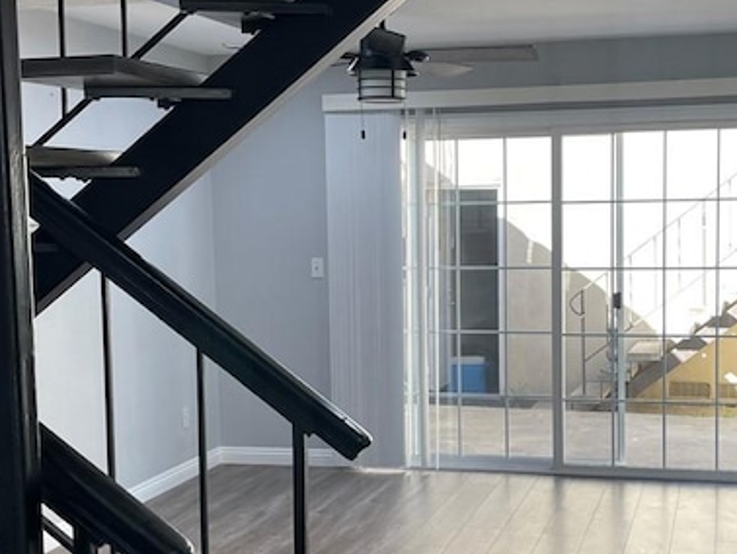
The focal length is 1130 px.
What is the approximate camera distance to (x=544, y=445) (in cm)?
654

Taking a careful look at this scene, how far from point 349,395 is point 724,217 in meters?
2.37

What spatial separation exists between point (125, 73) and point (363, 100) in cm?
161

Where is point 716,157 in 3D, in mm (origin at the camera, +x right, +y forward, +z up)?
(1920, 6159, 662)

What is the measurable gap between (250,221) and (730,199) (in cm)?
282

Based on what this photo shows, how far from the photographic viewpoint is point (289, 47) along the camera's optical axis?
290 centimetres

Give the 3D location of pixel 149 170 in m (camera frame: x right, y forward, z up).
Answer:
(-0.56, 2.96, 0.27)

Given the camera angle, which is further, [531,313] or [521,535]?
[531,313]

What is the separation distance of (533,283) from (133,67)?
14.0 ft

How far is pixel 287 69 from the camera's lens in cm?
290

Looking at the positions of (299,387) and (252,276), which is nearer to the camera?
(299,387)

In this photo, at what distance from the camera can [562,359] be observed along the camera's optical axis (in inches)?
256

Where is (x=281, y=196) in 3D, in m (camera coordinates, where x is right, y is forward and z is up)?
(-0.52, 6.86, 0.49)

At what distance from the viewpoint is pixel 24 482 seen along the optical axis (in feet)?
4.03

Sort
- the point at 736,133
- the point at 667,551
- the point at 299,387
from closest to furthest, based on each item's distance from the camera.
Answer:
1. the point at 299,387
2. the point at 667,551
3. the point at 736,133

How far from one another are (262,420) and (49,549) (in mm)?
1842

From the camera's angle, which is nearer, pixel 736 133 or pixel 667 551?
pixel 667 551

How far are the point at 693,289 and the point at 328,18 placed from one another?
3.92m

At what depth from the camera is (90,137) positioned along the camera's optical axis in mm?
5657

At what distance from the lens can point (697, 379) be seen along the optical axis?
6.22 metres

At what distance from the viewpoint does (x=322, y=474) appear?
6642 millimetres

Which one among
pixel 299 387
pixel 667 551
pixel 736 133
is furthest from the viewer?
pixel 736 133

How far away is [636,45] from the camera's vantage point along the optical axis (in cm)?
621
